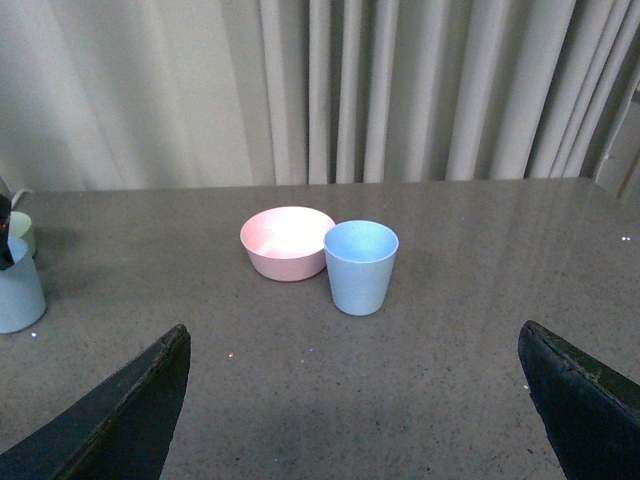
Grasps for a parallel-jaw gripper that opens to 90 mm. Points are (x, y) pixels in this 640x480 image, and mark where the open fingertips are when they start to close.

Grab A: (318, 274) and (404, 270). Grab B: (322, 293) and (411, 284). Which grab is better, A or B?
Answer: A

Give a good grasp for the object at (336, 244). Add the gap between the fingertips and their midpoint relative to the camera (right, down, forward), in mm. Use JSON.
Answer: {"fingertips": [[317, 259], [401, 263]], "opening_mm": 90, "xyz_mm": [42, 18, 430]}

